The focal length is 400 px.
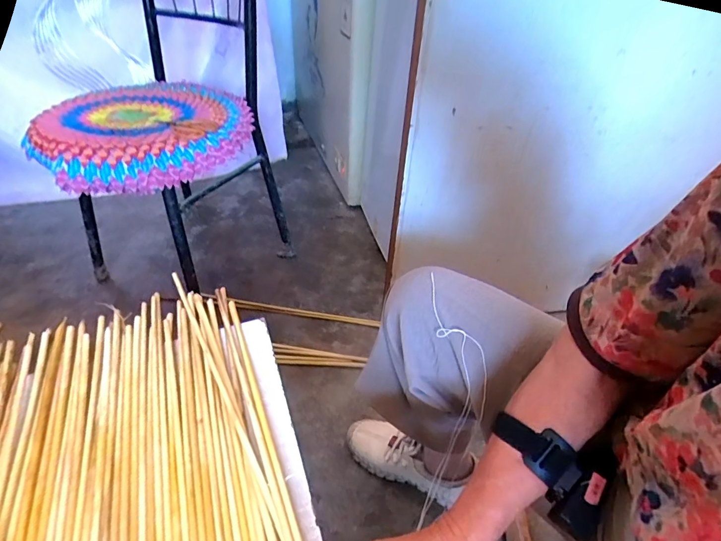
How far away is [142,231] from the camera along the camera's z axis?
113.7 cm

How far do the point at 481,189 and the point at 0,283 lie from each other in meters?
1.113

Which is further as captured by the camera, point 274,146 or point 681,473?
point 274,146

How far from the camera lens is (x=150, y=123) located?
2.388 ft

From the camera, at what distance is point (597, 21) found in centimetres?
45.4

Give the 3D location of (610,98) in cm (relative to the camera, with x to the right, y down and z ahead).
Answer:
(37.4, -25.8, 59.5)

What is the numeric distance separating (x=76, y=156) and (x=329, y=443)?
65.0cm

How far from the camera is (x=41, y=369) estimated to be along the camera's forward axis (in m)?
0.453

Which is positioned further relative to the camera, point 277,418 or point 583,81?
point 583,81

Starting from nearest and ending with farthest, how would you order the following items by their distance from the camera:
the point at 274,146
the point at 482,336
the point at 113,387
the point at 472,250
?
the point at 482,336, the point at 113,387, the point at 472,250, the point at 274,146

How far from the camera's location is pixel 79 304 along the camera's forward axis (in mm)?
887

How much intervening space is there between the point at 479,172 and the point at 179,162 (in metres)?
0.523

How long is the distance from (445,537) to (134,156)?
68.5 cm

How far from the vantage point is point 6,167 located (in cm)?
111.5

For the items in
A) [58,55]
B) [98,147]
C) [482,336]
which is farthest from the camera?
[58,55]

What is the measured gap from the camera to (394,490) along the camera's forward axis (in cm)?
67.0

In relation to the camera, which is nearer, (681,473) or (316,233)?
(681,473)

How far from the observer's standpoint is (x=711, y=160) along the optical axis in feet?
2.384

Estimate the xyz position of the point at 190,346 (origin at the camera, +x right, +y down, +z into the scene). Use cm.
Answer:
(-20.8, 9.3, 48.5)

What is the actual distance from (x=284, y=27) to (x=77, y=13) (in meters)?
1.104

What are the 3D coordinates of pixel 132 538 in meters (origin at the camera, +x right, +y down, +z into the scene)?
(-0.199, 0.234, 0.347)

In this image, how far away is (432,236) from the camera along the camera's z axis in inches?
29.65

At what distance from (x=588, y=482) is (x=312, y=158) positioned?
1.317 metres
